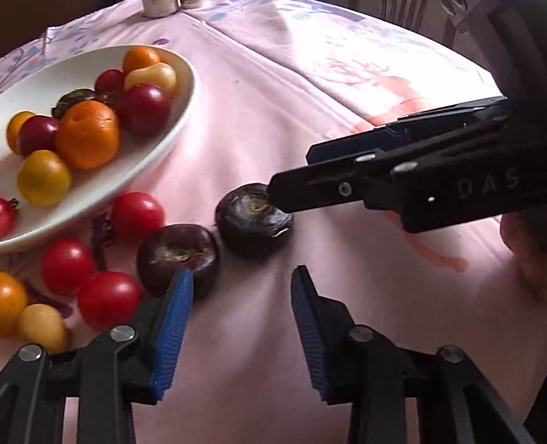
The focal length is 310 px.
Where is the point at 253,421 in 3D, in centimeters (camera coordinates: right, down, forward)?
(-0.6, 8.3, 11.0)

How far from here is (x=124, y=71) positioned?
0.759 feet

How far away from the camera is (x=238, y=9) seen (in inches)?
16.66

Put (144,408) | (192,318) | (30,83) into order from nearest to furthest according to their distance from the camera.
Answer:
(144,408)
(192,318)
(30,83)

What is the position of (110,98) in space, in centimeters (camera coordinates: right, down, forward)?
(-12.6, -9.6, 20.8)

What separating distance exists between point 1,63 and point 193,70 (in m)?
0.505

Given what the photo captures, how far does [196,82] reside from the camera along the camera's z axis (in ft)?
0.676

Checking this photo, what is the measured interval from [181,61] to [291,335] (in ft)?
0.749

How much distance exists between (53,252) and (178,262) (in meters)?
0.067

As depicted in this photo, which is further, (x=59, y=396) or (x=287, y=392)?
(x=287, y=392)

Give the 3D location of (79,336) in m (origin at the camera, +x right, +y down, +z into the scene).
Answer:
(-0.095, 0.060, 0.128)

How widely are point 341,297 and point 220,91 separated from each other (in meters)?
0.211

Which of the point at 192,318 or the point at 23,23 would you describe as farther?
the point at 23,23

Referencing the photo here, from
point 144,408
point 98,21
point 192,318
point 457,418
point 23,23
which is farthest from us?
point 23,23

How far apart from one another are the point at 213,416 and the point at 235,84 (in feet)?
0.872

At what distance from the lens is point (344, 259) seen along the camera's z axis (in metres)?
0.160

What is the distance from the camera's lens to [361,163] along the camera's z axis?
0.109m

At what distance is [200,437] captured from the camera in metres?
0.105

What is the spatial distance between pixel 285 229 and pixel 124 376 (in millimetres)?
103

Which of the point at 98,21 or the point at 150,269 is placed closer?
the point at 150,269

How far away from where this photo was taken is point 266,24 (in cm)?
37.4

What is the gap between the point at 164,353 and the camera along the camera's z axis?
77mm

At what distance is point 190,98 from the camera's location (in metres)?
0.193
